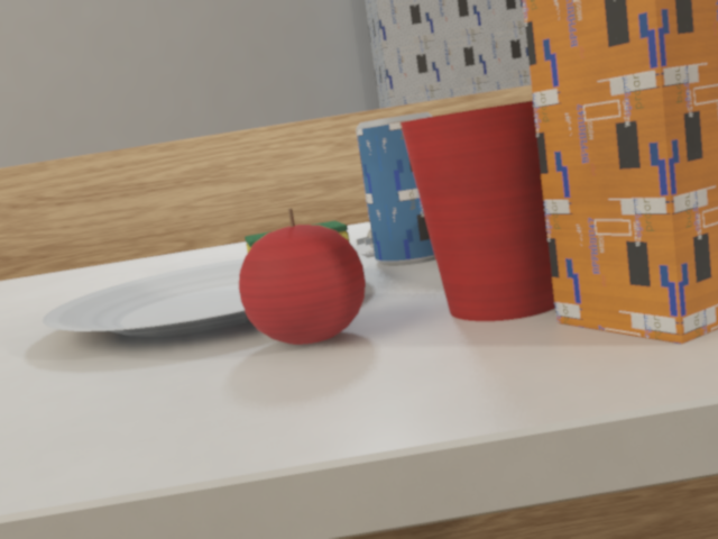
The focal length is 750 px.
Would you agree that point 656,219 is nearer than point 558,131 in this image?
Yes

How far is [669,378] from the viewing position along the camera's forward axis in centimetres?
29.3

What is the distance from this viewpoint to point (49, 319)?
0.52 metres

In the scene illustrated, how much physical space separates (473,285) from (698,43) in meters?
0.16

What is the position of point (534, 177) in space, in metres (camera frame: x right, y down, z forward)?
(0.091, -0.047, 0.391)

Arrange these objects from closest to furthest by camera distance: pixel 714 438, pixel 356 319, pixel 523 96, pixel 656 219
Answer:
pixel 714 438
pixel 656 219
pixel 356 319
pixel 523 96

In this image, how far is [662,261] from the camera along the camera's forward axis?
32.8 cm

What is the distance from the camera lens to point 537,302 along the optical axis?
0.41 meters

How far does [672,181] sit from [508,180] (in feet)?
0.29

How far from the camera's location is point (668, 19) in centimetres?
31.0

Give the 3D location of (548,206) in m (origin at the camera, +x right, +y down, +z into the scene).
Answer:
(0.094, -0.032, 0.377)

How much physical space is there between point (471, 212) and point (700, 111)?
0.12 meters

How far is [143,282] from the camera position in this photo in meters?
0.64

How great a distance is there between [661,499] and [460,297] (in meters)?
0.97

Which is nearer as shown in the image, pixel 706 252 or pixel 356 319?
pixel 706 252

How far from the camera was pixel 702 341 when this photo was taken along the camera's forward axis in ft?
1.08

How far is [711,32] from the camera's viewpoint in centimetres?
32.5
